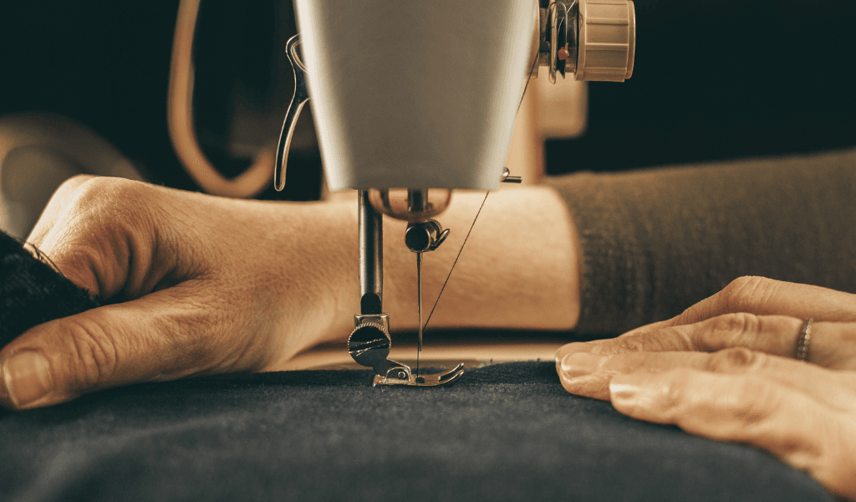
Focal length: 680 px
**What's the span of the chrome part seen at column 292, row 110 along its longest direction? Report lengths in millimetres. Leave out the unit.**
41

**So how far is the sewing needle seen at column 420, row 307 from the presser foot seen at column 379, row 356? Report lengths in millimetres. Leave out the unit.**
17

